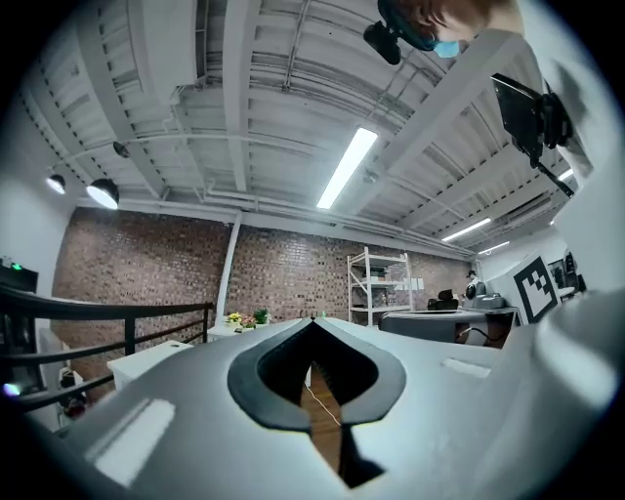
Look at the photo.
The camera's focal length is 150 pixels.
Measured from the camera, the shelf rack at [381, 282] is two hundred sixteen centimetres away.
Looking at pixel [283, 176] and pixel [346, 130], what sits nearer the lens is pixel [346, 130].
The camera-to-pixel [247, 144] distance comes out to one hundred fifty-eight centimetres.
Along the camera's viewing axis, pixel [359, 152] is one hundred thirteen centimetres out.
